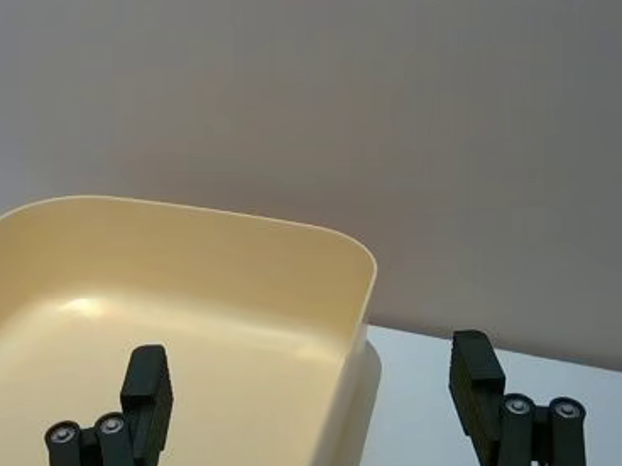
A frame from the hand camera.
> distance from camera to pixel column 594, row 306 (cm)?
approximately 42.0cm
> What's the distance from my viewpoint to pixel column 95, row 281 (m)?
approximately 0.472m
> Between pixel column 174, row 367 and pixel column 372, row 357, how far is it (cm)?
approximately 12.6cm
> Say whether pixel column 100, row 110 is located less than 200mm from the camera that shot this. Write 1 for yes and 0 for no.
0
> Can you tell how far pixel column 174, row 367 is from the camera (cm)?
approximately 41.9cm
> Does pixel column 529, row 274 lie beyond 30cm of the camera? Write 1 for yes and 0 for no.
1
